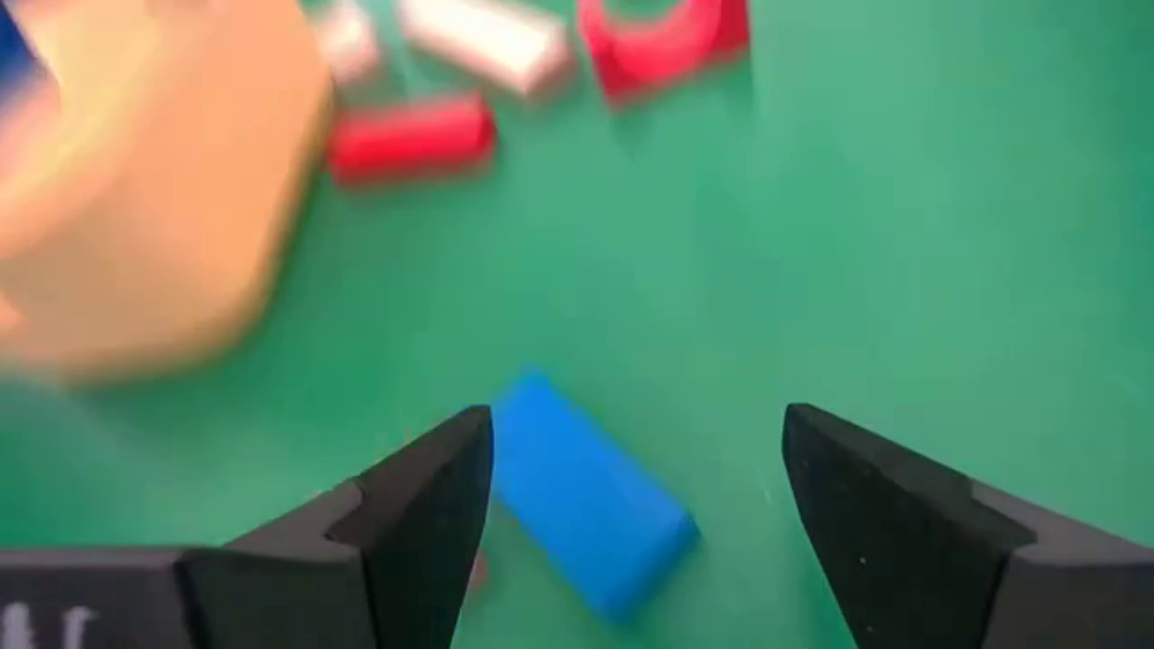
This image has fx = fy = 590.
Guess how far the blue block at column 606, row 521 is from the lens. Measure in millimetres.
about 142 millimetres
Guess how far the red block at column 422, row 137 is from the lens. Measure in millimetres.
about 238 millimetres
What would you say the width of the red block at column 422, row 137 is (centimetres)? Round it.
about 3 centimetres
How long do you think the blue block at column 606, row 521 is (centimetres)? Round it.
about 6 centimetres
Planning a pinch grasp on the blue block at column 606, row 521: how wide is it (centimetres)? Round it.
about 3 centimetres
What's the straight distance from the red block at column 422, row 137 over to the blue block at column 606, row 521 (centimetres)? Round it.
about 17 centimetres
